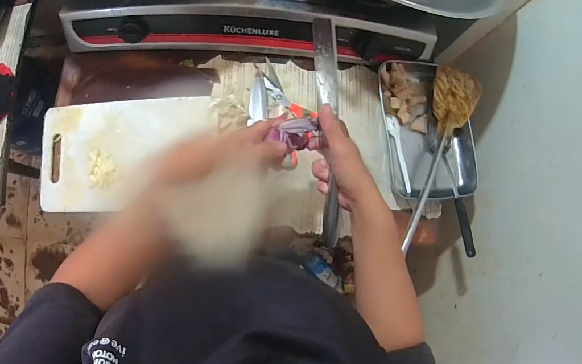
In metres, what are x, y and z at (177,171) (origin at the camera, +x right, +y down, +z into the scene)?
(-0.119, -0.012, 0.358)

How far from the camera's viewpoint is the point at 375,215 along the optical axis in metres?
0.386

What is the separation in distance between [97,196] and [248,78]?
34.1 cm

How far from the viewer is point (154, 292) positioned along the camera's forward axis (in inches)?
10.40

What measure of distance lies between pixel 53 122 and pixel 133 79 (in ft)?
0.563

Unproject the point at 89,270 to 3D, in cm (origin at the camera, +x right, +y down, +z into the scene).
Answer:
(-19.2, 8.7, 29.2)

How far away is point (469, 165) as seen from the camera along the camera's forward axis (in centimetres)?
64.7

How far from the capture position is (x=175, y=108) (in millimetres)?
573

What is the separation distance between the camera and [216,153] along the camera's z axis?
380 millimetres

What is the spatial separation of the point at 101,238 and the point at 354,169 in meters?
0.282

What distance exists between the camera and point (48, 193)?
51.3 centimetres

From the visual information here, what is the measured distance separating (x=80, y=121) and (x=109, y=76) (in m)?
0.106

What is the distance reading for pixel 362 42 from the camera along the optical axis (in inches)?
24.05

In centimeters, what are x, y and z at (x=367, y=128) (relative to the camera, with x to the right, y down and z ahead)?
(14.5, -9.7, 64.0)

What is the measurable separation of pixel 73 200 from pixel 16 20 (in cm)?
40.3

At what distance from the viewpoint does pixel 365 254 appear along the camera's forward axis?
391 millimetres

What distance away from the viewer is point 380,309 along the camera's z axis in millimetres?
378
